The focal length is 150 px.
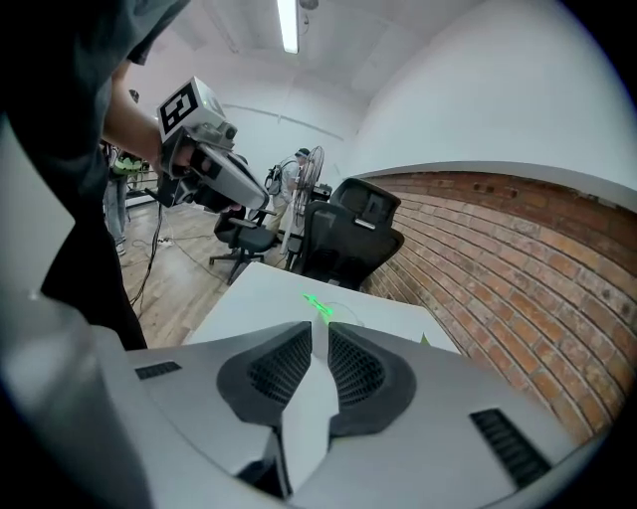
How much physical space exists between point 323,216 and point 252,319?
525mm

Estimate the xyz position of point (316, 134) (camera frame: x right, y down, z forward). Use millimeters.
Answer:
(-71, -2169, 2364)

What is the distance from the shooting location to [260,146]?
235.0cm

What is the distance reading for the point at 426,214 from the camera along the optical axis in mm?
789

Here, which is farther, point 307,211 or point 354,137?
point 354,137

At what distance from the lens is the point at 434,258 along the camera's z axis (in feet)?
2.20

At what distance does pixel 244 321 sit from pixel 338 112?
3.41 metres

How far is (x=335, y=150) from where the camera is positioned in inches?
98.80

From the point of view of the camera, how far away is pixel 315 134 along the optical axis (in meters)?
2.36

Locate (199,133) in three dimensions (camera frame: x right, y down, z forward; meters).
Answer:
(-0.140, -0.139, 0.120)

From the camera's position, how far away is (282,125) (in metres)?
2.24

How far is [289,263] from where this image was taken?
3.784ft

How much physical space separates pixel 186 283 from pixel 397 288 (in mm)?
1731

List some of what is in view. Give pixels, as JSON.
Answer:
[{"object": "star stick", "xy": [317, 306]}]

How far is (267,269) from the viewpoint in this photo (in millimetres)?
510

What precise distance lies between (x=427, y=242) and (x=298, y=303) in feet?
2.52

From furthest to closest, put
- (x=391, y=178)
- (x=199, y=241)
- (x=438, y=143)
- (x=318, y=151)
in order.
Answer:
1. (x=199, y=241)
2. (x=391, y=178)
3. (x=318, y=151)
4. (x=438, y=143)

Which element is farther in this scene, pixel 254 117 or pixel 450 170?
pixel 254 117
